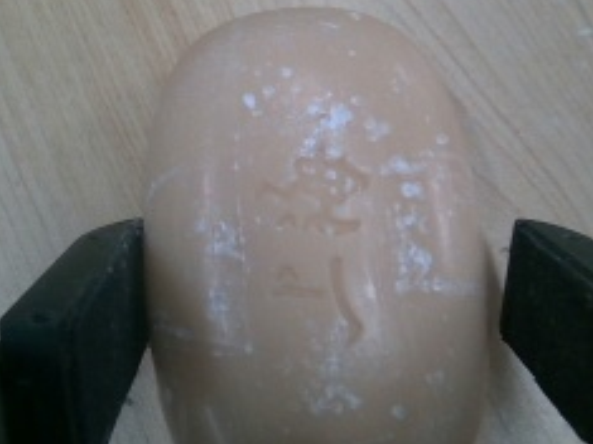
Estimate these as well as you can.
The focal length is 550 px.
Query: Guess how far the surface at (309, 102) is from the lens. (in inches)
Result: 3.0 inches
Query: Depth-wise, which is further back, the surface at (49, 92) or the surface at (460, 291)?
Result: the surface at (49, 92)
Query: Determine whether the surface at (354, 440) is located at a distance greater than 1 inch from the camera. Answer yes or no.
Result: yes
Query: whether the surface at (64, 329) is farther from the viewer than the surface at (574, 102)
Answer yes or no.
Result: no
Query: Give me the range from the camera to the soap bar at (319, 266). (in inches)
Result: 2.9 inches
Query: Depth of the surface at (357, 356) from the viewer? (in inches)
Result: 2.8 inches
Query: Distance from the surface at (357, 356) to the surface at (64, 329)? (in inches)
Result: 1.4 inches
